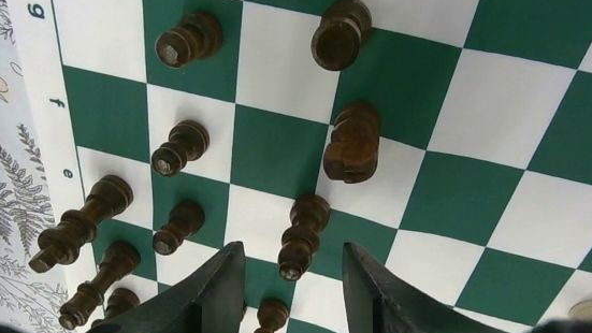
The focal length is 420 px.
[request] A card covers exactly one half of the image, left or right. Which half must it be if the part of the green-and-white checked board at (495, 66) is hidden?
[reply] right
[request] If you covered the left half of this photo with your hand, would most of the green-and-white checked board at (495, 66) still be visible?
[reply] yes
